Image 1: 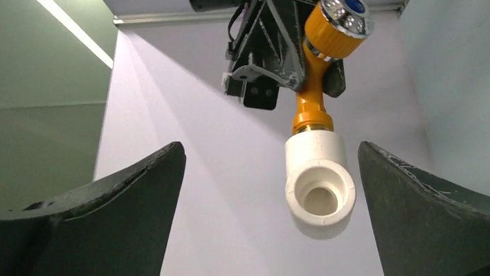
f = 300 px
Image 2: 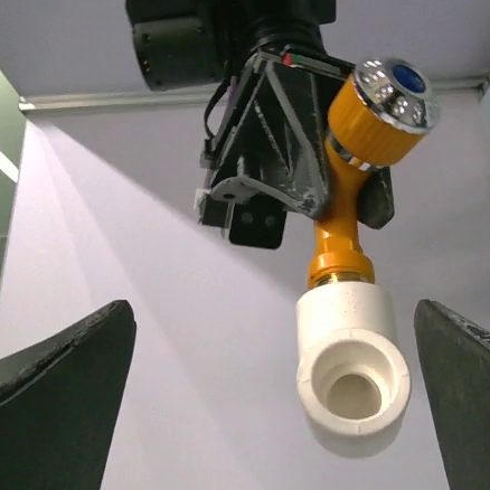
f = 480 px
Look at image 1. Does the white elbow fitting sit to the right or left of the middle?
Right.
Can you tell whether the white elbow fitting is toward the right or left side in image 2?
Right.
